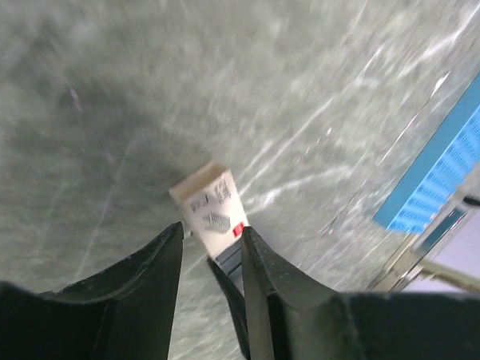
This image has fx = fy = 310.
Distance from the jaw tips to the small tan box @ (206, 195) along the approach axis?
Approx. 2.4 cm
